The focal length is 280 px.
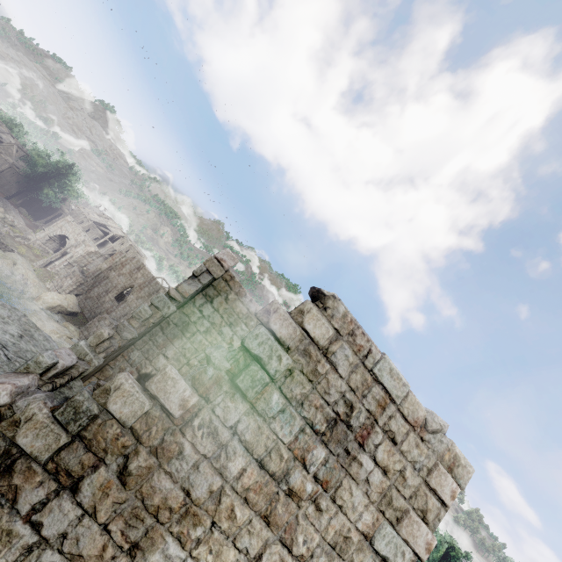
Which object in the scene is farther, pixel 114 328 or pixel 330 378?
pixel 114 328

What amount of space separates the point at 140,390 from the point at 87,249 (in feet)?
151

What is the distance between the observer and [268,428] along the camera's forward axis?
390 cm

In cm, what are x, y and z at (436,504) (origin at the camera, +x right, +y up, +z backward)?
(254, -364, -457)

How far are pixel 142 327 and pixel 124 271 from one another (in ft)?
125

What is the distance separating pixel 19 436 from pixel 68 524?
1.13 m

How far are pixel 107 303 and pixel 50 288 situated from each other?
673 centimetres

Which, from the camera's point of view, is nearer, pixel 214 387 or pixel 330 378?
pixel 214 387

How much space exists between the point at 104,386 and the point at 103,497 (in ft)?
4.11

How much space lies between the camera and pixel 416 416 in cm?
464

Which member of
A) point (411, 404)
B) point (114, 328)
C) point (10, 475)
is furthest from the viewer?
point (114, 328)

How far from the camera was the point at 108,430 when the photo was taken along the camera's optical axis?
3334 mm

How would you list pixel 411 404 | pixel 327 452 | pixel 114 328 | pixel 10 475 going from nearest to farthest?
pixel 10 475
pixel 327 452
pixel 411 404
pixel 114 328

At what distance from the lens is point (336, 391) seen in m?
4.27

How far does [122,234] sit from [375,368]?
61.2 m

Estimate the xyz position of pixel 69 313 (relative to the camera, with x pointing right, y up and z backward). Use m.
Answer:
(-25.27, -3.94, -33.62)

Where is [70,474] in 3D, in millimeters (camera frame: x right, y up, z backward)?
(-2380, -2191, -3180)

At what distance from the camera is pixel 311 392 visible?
4.14m

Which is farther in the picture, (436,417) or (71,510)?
(436,417)

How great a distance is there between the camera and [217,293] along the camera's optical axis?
9344 mm

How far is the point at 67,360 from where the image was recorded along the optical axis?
14.0ft

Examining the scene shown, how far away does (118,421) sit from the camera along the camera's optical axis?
3.35m

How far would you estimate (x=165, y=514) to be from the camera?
341 centimetres
